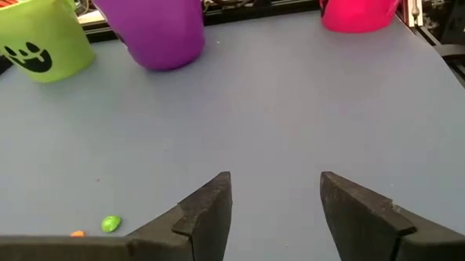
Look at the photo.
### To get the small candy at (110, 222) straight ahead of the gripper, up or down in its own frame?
down

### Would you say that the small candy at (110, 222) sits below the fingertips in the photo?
yes

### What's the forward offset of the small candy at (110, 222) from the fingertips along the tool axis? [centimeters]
about 7.6 centimeters

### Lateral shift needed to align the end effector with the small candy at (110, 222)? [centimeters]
12.7 centimeters to the left

